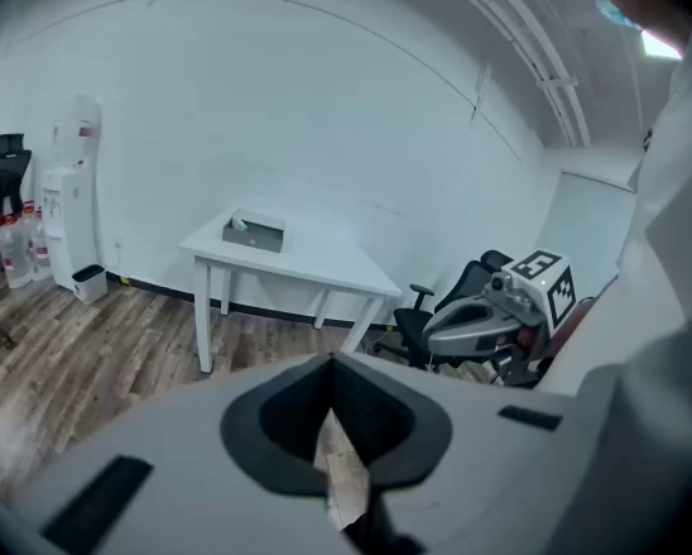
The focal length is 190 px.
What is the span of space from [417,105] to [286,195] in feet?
3.380

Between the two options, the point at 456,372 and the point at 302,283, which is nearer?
the point at 302,283

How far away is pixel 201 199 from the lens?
879 mm

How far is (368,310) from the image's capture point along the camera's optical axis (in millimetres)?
857

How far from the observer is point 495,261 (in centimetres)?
121.9

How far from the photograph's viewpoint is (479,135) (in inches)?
43.06

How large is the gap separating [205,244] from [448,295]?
5.317 ft

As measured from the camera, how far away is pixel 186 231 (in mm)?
933

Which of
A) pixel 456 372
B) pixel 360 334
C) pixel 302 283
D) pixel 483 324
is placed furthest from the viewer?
pixel 456 372

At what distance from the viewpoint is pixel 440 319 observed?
0.240 meters

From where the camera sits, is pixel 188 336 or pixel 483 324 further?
pixel 188 336

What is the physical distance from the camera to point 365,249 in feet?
4.318

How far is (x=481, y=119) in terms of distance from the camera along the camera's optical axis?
103.1 centimetres

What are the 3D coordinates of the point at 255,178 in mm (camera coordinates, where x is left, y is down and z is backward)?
(507, -557, -921)

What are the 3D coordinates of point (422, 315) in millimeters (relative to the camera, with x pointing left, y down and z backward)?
(-590, 296, -1427)

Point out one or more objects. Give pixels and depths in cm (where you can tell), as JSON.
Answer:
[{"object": "container", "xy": [255, 231]}, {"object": "table", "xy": [301, 267], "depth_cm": 66.3}]

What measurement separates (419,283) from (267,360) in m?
1.324

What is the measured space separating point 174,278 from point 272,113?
125.3 centimetres
